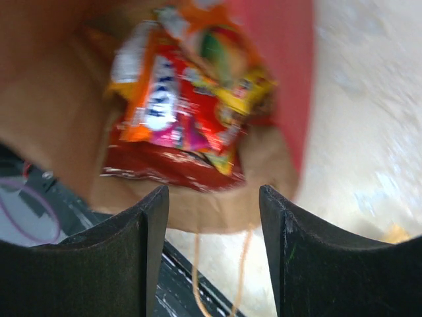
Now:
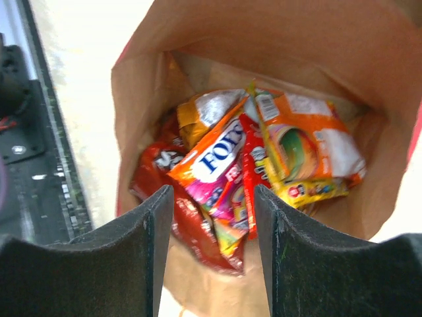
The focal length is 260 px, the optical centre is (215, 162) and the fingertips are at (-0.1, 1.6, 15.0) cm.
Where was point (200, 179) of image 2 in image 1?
[157, 129]
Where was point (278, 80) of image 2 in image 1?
out of view
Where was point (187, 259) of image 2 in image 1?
[189, 195]
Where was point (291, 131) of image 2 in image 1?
[207, 33]
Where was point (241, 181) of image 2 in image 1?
[191, 108]
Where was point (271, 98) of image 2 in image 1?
[174, 9]
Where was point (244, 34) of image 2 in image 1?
out of view
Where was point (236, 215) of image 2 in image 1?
[211, 138]
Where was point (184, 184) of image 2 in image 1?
[148, 140]
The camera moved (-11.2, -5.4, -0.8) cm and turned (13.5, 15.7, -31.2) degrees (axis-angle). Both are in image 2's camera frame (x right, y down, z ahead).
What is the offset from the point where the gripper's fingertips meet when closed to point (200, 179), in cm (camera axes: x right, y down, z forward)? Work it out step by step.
Match in image 1: (157, 129)
Lens distortion: small
Corrected for the turn = (157, 129) rotated by (-13.5, -15.7, 31.2) degrees = (92, 140)
Shift in x = 92 − 200 = -108 px
Pixels from centre = 92 − 215 = -123 px
Depth = (focal length × move right − pixels from centre × move ahead) / shift = (260 × (-11.2) − (-123) × (-0.8)) / (-108) = (-2912 − 98.4) / (-108) = -3010.4 / (-108) = 27.9 cm
Right of the camera = (x − centre x) × depth / focal length = (200 − 215) × 27.9 / 260 = -1.6 cm
Down from the camera = (y − centre y) × depth / focal length = (179 − 162) × 27.9 / 260 = 1.8 cm
Offset = (right, down, depth) − fingertips = (-1.6, 1.8, 27.9) − (-0.1, 1.6, 15.0) = (-1.5, 0.2, 12.9) cm
Between the fingers? no
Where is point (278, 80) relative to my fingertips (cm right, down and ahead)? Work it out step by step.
Match in image 1: out of view, so can't triangulate
Depth ≈ 36.6 cm
Right of the camera = (x − centre x) × depth / focal length = (278 − 215) × 36.6 / 260 = 8.9 cm
Down from the camera = (y − centre y) × depth / focal length = (80 − 162) × 36.6 / 260 = -11.5 cm
Offset = (right, down, depth) − fingertips = (8.9, -11.5, 36.6) − (-0.1, 1.6, 15.0) = (9.0, -13.1, 21.6) cm
Between the fingers? no
